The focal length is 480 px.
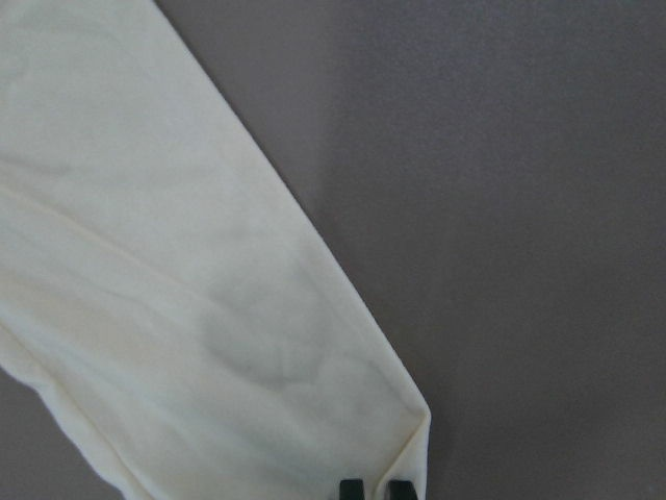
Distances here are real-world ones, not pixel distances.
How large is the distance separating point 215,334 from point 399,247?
2.64 inches

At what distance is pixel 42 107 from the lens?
0.522 ft

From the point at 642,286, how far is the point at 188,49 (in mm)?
158

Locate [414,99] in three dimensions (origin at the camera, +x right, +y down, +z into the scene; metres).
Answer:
(0.024, -0.045, 0.147)

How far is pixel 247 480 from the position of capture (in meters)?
0.164

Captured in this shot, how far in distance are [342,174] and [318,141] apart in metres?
0.013

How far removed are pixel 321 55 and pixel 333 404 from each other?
0.111m

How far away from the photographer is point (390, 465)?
0.509 feet

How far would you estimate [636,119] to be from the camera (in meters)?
0.141

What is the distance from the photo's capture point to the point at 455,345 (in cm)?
15.3

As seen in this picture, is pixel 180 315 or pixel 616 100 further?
pixel 180 315

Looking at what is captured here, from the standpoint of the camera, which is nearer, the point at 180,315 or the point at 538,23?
the point at 538,23

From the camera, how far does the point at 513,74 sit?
143mm

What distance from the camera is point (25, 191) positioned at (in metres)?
0.162

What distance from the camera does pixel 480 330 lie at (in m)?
0.152

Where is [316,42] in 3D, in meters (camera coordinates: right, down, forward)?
(-0.005, -0.063, 0.148)

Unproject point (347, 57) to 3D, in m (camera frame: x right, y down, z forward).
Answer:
(0.004, -0.058, 0.147)

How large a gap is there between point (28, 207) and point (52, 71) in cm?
4.6

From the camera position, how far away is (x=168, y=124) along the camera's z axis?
15.5cm

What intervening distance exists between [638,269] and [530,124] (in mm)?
55
